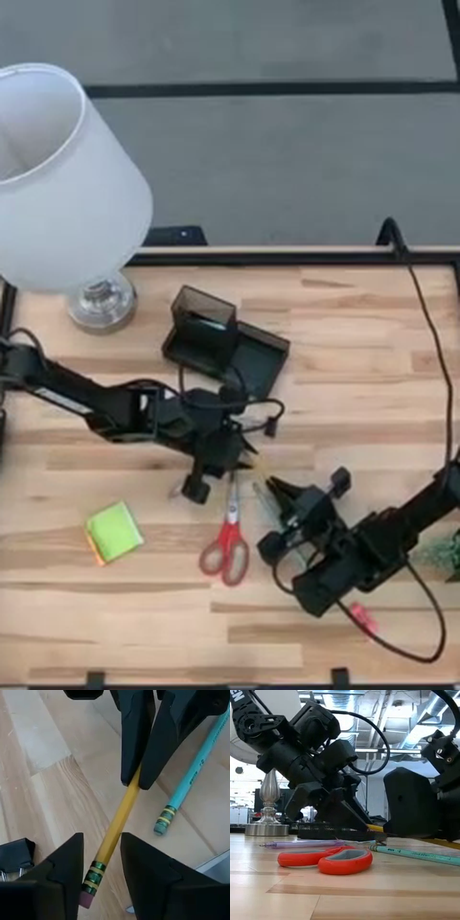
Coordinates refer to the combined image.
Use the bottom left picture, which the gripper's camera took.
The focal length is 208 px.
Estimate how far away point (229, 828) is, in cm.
12.5
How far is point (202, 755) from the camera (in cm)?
14.7
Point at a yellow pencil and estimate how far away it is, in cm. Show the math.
Position in the image: (115, 828)
Endpoints: (81, 905), (139, 774)
Size in pixels = √((139 − 81)² + (905 − 774)²) = 143 px
Actual size ≈ 7.7 cm
Distance = focal length × actual size / size in pixels = 208 × 7.7 / 143 = 11.2 cm
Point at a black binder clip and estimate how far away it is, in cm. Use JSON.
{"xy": [12, 857], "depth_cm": 14.7}
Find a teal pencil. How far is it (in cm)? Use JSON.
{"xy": [198, 760], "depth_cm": 14.6}
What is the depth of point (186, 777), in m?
0.14
